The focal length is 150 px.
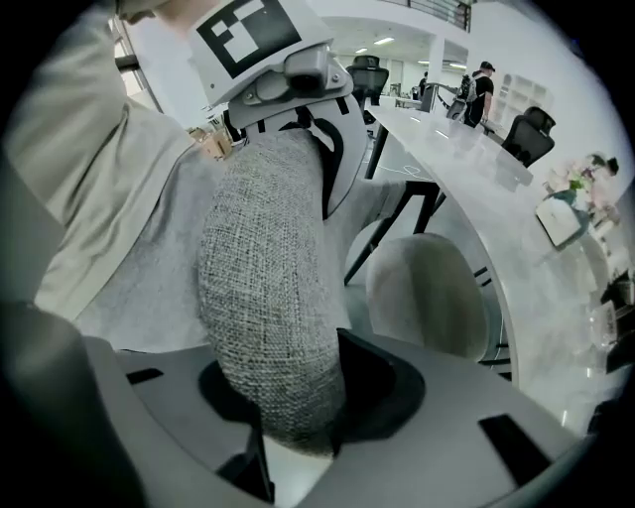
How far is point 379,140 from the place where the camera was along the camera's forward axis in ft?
1.71
